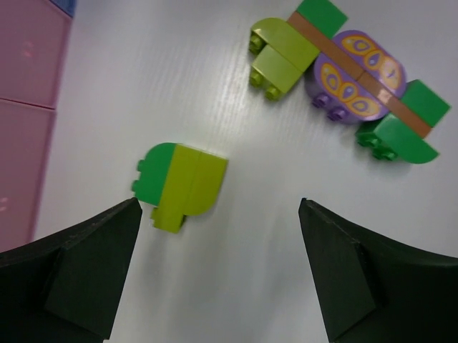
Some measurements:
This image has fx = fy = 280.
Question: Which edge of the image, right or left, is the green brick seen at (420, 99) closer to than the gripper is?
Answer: Right.

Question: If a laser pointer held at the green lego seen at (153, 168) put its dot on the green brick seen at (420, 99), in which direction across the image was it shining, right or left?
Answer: Right.

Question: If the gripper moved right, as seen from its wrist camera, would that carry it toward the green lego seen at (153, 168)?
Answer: No.

